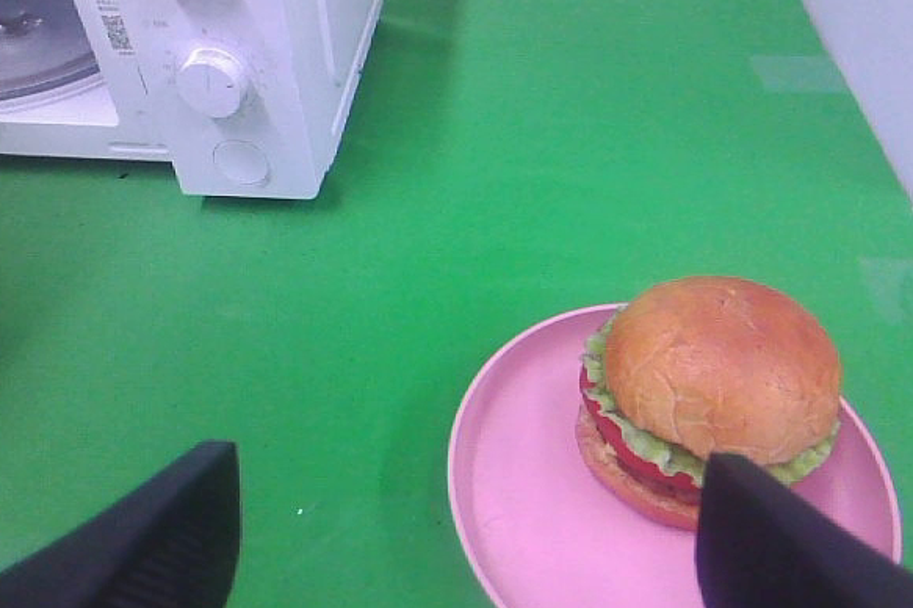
Lining the jaws up with the pink plate at (591, 580) requires a translation of 6cm right and 19cm down.
The gap from the gripper tips to the microwave at (212, 63) is around 39cm.
Given the round button at (238, 160) and the burger at (713, 364), the closer one to the gripper is the burger.
To be level with the pink plate at (591, 580), the gripper must still advance 20cm.
